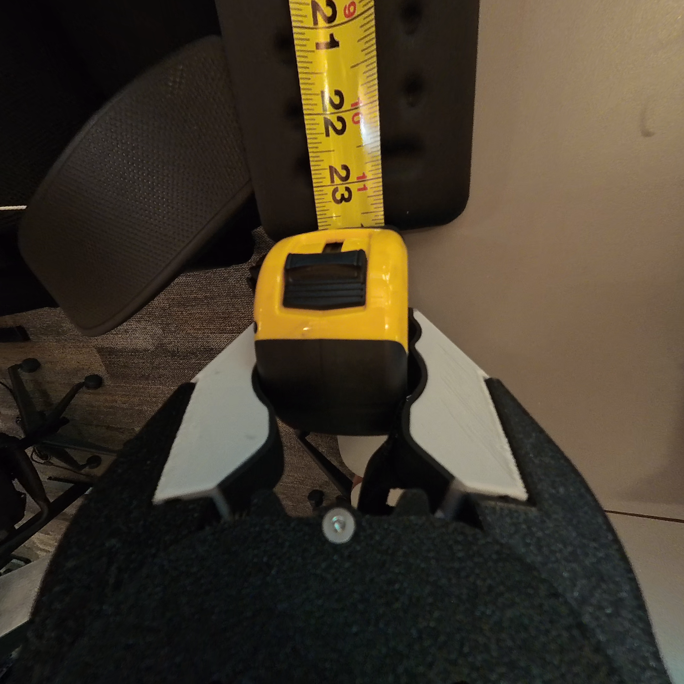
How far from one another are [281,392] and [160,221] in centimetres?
12.7

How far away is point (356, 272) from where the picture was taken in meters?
0.087

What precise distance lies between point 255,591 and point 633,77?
0.657ft

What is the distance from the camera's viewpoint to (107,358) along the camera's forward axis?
126.6cm

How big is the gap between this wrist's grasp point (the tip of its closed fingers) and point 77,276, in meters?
0.174

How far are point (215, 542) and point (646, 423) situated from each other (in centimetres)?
22.4

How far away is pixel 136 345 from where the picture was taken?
3.894ft

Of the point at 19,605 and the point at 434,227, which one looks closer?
the point at 434,227

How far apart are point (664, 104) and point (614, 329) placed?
0.311 ft

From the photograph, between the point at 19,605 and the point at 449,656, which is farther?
the point at 19,605

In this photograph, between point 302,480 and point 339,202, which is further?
point 302,480

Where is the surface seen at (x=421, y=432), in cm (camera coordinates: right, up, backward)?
(2.0, -2.3, -7.3)

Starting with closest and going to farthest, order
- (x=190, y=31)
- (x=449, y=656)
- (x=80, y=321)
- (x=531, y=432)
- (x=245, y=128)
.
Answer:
(x=449, y=656), (x=531, y=432), (x=245, y=128), (x=80, y=321), (x=190, y=31)

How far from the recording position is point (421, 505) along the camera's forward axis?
58mm

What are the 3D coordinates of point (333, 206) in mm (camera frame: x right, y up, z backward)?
(-4, 65, -137)

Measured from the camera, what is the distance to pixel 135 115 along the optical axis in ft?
0.445

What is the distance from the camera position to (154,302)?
1077 millimetres

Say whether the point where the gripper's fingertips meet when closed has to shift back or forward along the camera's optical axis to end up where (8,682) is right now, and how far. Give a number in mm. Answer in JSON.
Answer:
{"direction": "back", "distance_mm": 112}

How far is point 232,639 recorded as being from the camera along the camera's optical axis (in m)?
0.040

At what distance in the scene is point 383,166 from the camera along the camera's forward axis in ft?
0.418

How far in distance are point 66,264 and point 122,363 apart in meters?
1.332

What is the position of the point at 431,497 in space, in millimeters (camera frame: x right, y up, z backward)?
(21, -37, -68)

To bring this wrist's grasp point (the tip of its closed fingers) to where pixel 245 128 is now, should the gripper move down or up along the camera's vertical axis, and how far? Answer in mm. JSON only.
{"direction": "up", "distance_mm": 84}

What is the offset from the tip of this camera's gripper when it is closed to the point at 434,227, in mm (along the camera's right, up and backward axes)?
(49, 44, 3)

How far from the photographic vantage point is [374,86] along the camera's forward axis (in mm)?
115

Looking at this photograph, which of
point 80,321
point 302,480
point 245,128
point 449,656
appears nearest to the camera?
point 449,656

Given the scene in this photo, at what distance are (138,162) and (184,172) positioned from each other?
23 millimetres
